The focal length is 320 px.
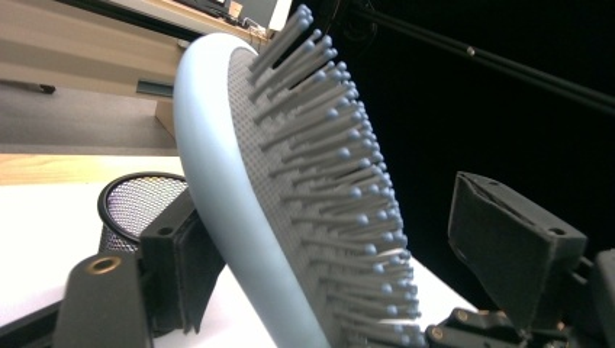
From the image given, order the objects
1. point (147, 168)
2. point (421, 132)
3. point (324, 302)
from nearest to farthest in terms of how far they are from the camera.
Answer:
point (324, 302), point (147, 168), point (421, 132)

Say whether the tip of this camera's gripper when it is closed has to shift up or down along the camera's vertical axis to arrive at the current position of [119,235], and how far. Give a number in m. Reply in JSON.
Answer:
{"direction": "down", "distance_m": 0.030}

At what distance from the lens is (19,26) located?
1008mm

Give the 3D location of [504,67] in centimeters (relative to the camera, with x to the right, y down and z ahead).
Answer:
(61.8, -33.7, 98.7)

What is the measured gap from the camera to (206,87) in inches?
1.91

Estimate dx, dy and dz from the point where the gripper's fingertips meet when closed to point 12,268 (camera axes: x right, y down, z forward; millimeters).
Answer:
(-237, 66, 127)

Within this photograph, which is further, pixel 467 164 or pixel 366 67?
pixel 366 67

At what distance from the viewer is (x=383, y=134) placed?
136.5 centimetres

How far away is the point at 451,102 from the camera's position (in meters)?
1.13

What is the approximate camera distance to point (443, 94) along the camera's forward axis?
115.4 cm

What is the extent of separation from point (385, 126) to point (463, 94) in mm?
346

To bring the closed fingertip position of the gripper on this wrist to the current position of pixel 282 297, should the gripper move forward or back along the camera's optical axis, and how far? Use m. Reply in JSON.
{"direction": "back", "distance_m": 0.058}

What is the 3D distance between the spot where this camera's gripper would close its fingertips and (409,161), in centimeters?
122.9

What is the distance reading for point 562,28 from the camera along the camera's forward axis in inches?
35.76

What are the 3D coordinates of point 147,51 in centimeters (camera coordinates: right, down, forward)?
(-65.6, -49.9, 127.2)

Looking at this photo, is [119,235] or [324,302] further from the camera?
[119,235]

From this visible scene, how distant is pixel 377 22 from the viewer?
1272mm

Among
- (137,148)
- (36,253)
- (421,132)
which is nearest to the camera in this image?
(36,253)

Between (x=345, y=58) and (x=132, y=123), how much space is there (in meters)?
1.26

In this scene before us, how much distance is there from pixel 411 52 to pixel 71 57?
4.196 ft

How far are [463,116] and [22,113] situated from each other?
6.275 feet

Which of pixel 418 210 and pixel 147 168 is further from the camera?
pixel 418 210

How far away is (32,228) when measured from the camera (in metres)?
0.28

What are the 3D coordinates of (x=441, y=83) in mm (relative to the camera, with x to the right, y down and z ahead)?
(490, -334, 1154)

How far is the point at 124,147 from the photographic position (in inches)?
61.94

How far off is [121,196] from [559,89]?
1111mm

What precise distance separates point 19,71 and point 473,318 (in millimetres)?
1480
